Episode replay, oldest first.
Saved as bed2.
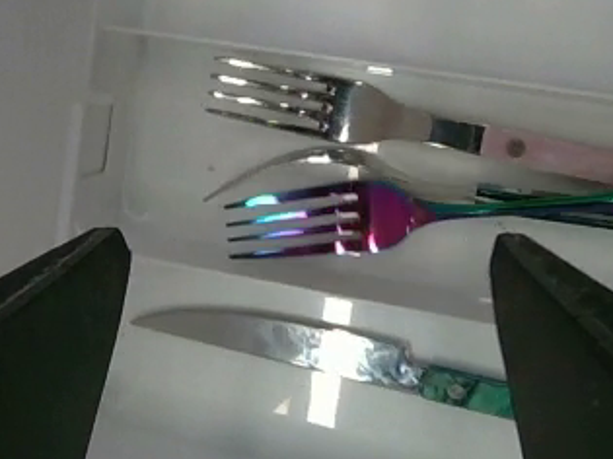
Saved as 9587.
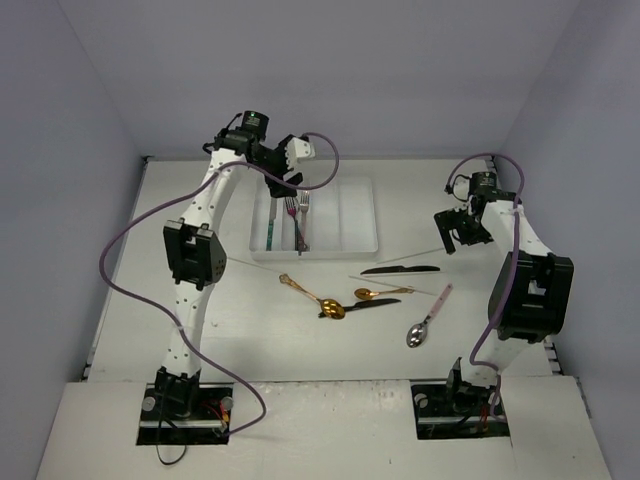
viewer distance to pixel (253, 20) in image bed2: 287 mm
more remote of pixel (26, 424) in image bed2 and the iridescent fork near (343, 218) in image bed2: the iridescent fork near (343, 218) in image bed2
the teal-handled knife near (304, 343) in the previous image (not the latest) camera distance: 301 mm
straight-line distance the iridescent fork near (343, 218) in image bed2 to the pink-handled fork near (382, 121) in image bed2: 39 mm
